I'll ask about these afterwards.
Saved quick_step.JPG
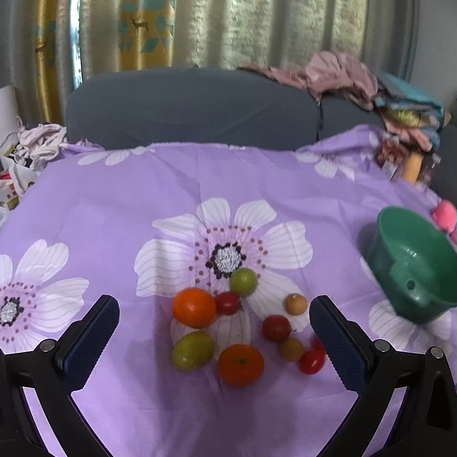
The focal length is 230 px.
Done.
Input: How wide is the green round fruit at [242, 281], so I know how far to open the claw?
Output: about 0.032 m
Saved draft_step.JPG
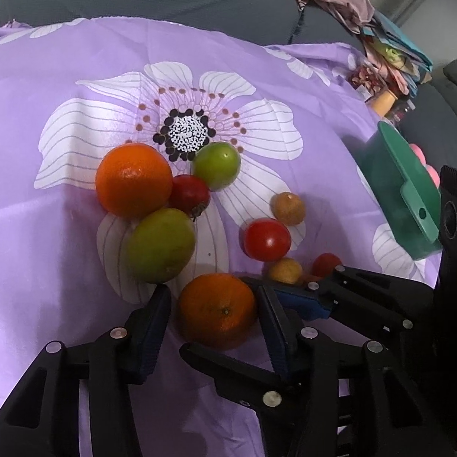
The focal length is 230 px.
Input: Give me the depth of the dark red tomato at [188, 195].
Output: about 0.139 m
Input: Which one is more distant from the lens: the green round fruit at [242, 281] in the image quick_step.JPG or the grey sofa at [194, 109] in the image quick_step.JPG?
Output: the grey sofa
